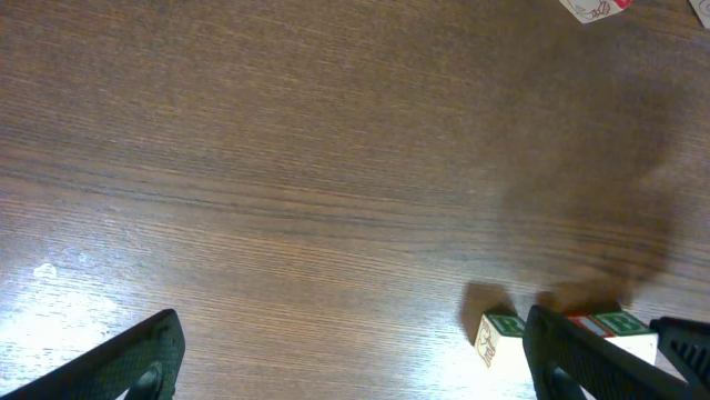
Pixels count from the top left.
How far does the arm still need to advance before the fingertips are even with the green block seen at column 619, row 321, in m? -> 0.121 metres.
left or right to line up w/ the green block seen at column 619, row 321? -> Right.
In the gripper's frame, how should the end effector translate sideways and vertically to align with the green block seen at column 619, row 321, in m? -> Right 0.190 metres, down 0.118 metres.
